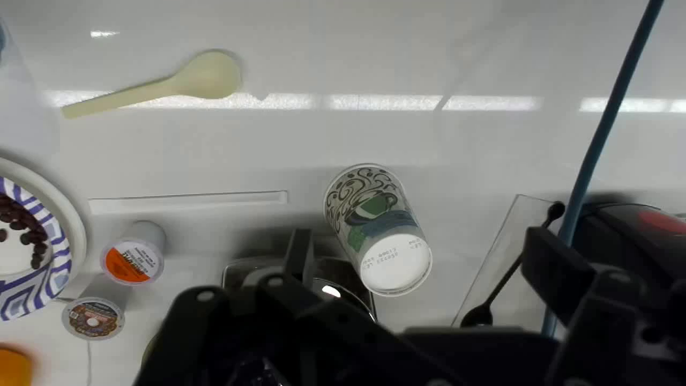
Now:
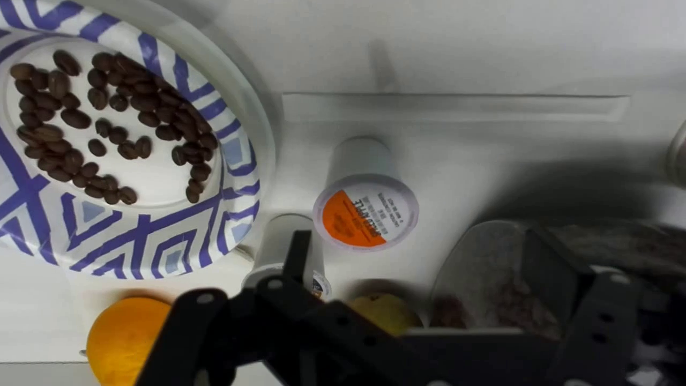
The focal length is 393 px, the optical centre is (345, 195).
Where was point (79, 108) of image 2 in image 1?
out of view
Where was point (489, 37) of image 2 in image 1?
[196, 166]
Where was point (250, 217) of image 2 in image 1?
[65, 270]
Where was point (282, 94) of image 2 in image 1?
[88, 200]
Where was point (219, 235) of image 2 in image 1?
[47, 284]
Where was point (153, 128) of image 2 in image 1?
[8, 223]
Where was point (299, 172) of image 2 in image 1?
[107, 244]
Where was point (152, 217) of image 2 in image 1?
[6, 281]
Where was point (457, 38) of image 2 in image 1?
[180, 168]
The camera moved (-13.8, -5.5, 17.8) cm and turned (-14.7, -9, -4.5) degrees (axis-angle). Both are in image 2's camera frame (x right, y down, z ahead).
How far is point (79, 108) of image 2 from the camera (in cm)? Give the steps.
Match in image 1: out of view, so can't triangulate
Depth by eye ≈ 19.3 cm
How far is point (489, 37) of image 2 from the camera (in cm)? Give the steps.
Match in image 1: (196, 166)
Lens distortion: small
Corrected for the turn = (196, 166) rotated by (14.7, 9, 4.5) degrees = (264, 54)
Disparity in x = 264 − 489 = -225 px
Pixels from centre = 264 − 345 = -81 px
Depth = (focal length × move right − pixels from centre × move ahead) ÷ disparity = (393 × (-13.8) − (-81) × 17.8) ÷ (-225) = (-5423.4 − (-1441.8)) ÷ (-225) = -3981.6 ÷ (-225) = 17.7 cm
